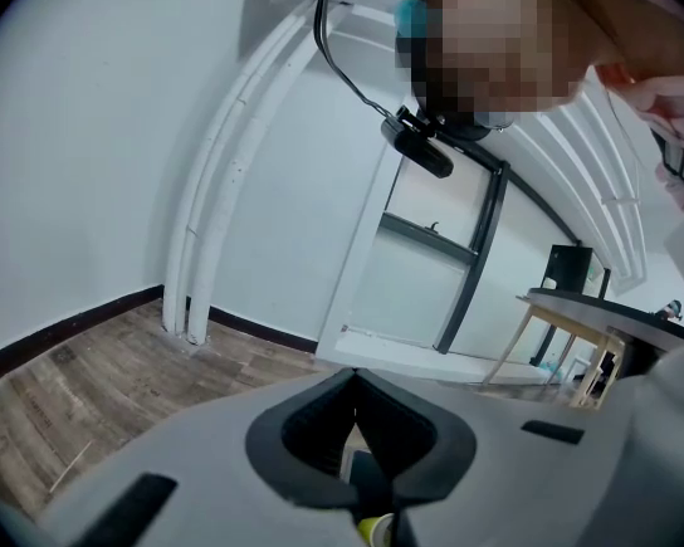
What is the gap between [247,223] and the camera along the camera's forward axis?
2.922ft

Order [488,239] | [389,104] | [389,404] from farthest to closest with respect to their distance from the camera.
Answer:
[488,239] > [389,104] > [389,404]

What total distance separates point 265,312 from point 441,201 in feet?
4.598

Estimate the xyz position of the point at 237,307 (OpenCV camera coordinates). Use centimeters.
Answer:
(-58.4, 18.7, 97.3)

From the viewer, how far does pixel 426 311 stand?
1.374 metres

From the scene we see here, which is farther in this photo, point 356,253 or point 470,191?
point 470,191

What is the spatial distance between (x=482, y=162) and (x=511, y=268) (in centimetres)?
95.8

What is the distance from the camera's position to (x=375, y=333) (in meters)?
1.366

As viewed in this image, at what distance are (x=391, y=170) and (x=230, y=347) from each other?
3.972 ft

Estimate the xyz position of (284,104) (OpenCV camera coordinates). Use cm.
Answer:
(-30.9, -89.0, 79.0)

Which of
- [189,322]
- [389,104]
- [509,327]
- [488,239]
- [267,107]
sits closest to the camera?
[267,107]

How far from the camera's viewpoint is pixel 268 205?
2.897 ft

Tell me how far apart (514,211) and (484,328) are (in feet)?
3.602

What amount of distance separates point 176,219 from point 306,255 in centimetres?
61.8

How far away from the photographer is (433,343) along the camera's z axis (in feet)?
4.688

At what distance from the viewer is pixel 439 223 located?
128.2 centimetres

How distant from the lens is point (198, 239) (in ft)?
2.275

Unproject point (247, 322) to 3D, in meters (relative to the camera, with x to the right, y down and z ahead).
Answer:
(-0.532, 0.272, 0.984)

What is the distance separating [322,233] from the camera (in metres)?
0.927

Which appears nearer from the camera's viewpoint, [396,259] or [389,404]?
[389,404]

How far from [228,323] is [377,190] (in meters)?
1.090

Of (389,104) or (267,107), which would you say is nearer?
(267,107)

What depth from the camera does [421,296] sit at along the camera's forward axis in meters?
1.349
